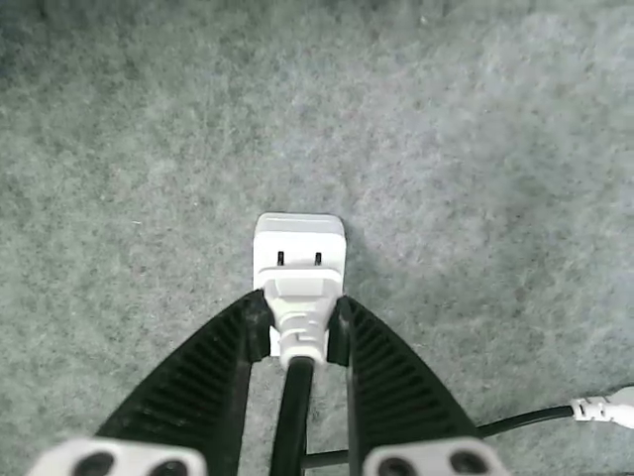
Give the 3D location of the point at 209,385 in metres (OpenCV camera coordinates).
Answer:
(-0.021, 0.031, 0.094)

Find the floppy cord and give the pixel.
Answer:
[293,416]

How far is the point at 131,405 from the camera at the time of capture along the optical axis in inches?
3.31

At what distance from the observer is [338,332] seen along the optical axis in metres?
0.120

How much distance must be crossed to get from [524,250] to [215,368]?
0.453ft

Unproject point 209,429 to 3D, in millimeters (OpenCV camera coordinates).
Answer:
(-19, 36, 83)

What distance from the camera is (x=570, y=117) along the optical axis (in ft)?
0.548

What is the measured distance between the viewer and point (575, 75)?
16.2 cm

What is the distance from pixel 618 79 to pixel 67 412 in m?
0.256

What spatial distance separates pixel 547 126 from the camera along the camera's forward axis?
6.57 inches

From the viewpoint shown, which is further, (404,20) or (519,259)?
(519,259)

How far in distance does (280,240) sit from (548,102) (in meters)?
0.110

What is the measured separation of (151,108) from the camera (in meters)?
0.148

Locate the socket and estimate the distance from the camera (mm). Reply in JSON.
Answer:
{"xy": [298, 236], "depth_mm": 145}

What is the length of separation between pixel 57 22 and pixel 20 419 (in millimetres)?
163

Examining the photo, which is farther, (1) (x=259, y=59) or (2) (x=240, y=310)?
(1) (x=259, y=59)

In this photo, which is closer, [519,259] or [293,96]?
[293,96]

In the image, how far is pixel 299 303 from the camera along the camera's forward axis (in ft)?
0.412

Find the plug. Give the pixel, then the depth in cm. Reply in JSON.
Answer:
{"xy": [297, 295], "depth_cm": 13.2}

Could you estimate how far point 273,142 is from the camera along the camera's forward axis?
158 millimetres
